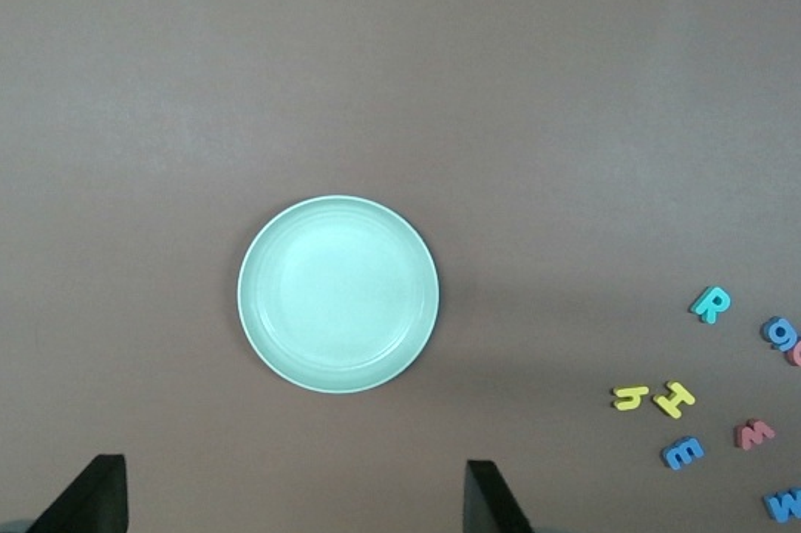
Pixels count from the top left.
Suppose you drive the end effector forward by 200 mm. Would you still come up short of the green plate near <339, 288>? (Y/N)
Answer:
Y
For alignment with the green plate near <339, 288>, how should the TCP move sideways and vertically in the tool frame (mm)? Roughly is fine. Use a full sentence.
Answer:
You point straight at the green plate near <339, 288> after moving 16 mm to the right and 8 mm up.
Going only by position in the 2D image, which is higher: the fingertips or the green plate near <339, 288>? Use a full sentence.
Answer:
In the 2D image, the green plate near <339, 288> appears higher than the fingertips.
